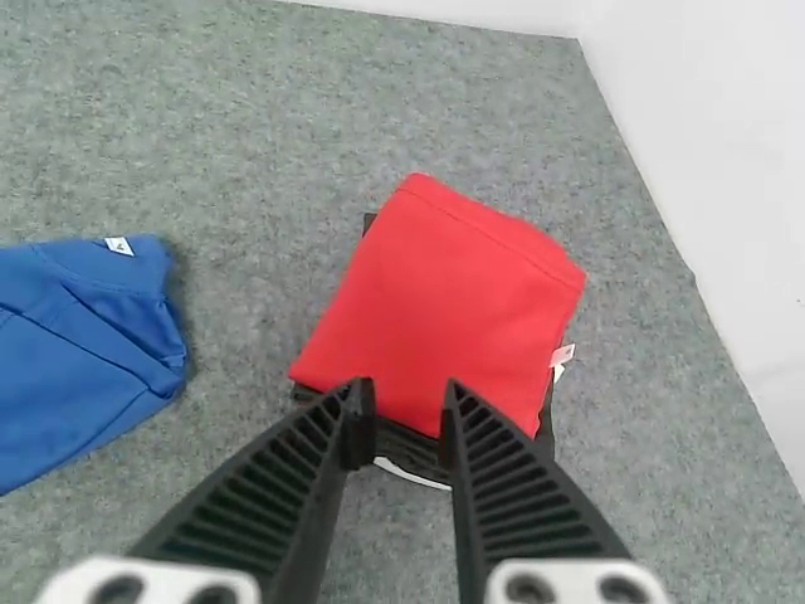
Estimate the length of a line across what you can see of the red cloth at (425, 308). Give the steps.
Physical size ≈ 13.6 cm
Opposite edges: (345, 271), (548, 366)
Size in pixels = √((548 − 345)² + (366 − 271)²) = 224 px
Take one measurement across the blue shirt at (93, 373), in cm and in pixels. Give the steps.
Physical size ≈ 11.9 cm
Opposite edges: (93, 240), (93, 448)
Size in pixels = 448 − 240 = 208 px
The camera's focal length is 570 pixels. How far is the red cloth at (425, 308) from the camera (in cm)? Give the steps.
Distance from the camera = focal length × physical size ÷ size in pixels = 570 × 13.6 ÷ 224 = 34.6 cm
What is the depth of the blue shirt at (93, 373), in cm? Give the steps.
Distance from the camera = focal length × physical size ÷ size in pixels = 570 × 11.9 ÷ 208 = 32.6 cm
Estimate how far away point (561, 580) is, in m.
0.07
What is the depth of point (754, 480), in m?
0.43
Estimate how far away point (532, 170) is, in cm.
50.2
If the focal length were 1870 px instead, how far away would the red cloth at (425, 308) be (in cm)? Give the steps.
Distance from the camera = focal length × physical size ÷ size in pixels = 1870 × 13.6 ÷ 224 = 113.5 cm
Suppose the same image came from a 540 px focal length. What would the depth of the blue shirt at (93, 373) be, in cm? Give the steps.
Distance from the camera = focal length × physical size ÷ size in pixels = 540 × 11.9 ÷ 208 = 30.9 cm
